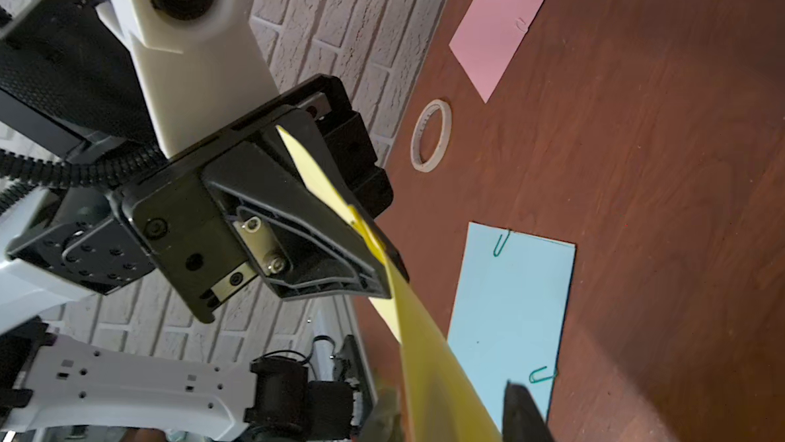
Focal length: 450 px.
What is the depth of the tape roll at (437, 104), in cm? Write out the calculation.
Physical size ≈ 9.4 cm
Opposite edges: (419, 171), (443, 100)
Size in the image = √((443 - 419)² + (171 - 100)²) = 75 px
Depth = focal length · physical size / size in the image = 450 · 9.4 / 75 = 56.4 cm
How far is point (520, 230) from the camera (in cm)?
39.2
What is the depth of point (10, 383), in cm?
37.5
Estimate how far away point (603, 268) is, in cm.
30.8
